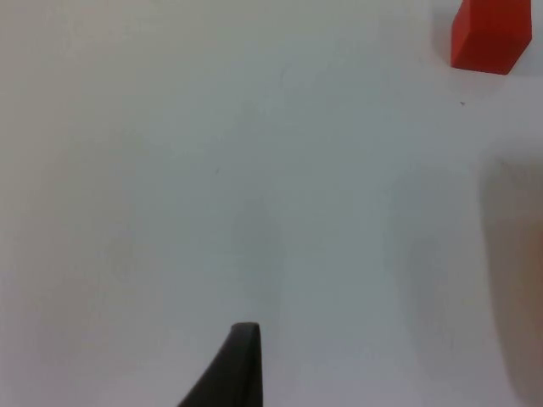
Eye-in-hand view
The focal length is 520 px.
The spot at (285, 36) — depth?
468 millimeters.
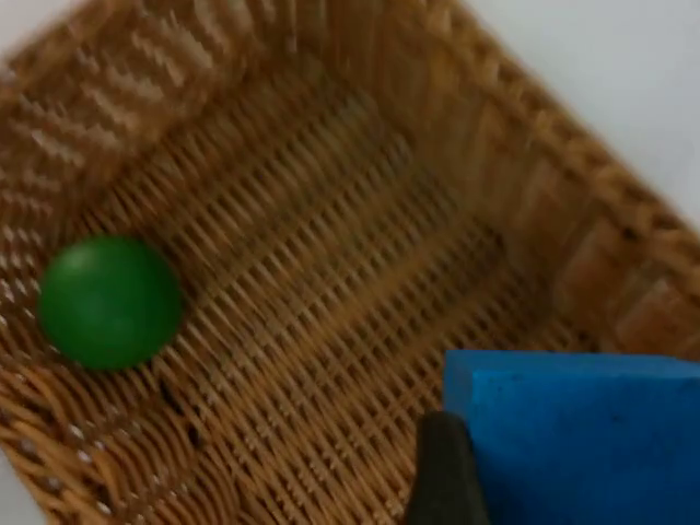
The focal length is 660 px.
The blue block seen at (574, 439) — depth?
110 millimeters.
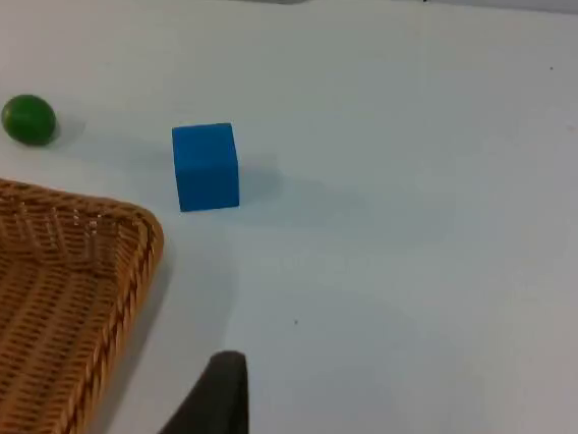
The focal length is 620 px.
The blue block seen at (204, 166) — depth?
478 millimeters.
